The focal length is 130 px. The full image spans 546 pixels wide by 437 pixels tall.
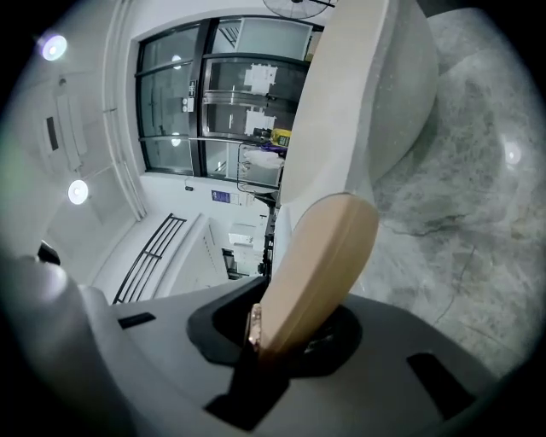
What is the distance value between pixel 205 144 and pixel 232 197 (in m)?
1.348

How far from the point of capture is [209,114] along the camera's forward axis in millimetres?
1959

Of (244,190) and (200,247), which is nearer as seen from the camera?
(244,190)

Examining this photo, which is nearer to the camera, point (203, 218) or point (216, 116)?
point (216, 116)

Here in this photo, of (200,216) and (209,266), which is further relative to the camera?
(209,266)

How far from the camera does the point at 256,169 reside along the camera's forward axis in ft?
8.956

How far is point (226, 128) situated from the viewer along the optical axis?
84.97 inches

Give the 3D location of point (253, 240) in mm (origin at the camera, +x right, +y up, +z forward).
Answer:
(-574, -565, 3233)

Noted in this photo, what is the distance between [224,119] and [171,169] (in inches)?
81.21

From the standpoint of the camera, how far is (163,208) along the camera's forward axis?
3135mm

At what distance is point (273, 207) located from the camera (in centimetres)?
277.1

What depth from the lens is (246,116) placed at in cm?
201.4

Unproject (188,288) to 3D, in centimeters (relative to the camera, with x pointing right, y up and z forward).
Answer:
(-240.7, -193.3, 286.4)

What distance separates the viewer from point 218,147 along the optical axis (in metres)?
2.451

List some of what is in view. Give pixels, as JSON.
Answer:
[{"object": "handle", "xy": [311, 274]}]

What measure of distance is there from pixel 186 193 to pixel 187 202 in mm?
299

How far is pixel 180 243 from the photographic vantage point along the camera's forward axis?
2.539 metres

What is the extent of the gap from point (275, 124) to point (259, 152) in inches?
27.68
